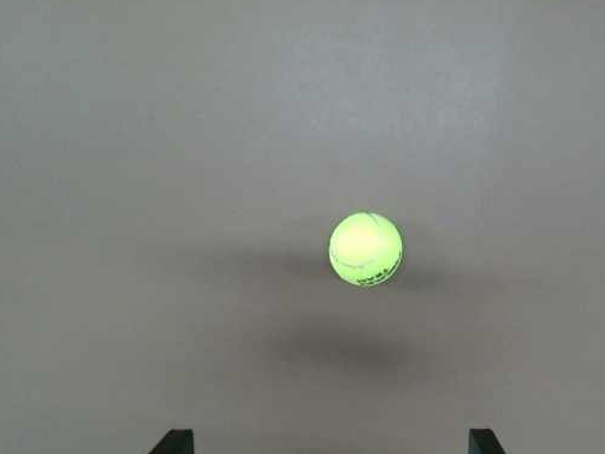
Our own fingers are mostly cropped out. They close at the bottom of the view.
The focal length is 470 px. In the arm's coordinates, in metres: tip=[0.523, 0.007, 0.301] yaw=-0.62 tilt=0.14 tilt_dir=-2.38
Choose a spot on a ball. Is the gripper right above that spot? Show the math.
Ball: at (365, 251)
Spot straight below the gripper: (357, 268)
Error right in the image ≈ 0.008 m
Error up in the image ≈ 0.015 m
Image right, in the arm's axes = (cos(yaw), sin(yaw)) = (cos(-0.62), sin(-0.62)) = (0.814, -0.581)
Image up, in the arm's axes = (-sin(yaw), cos(yaw)) = (0.581, 0.814)
Move = error right × image right + error up × image up = 0.008 × (0.814, -0.581) + 0.015 × (0.581, 0.814) = (0.015, 0.008) m
Goal = tip + move = (0.523, 0.007) + (0.015, 0.008) = (0.538, 0.015) m
Distance to move = √(0.015² + 0.008²) = 0.017 m
Lined up (within 0.02 m)? 0.017 < 0.02, so yes
